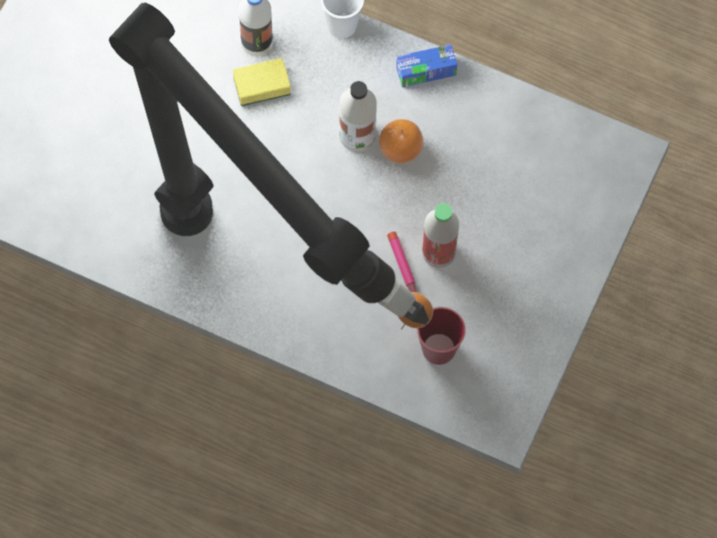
Q: distance between the box at <426, 65> and the cup at <341, 16>? [m] Digits only.
0.18
Farther one, the cup at <341, 16> or the spot at pixel <205, 127>?
cup at <341, 16>
Depth of the marker at <401, 261> from the viewer? [m] Digits only.
4.46
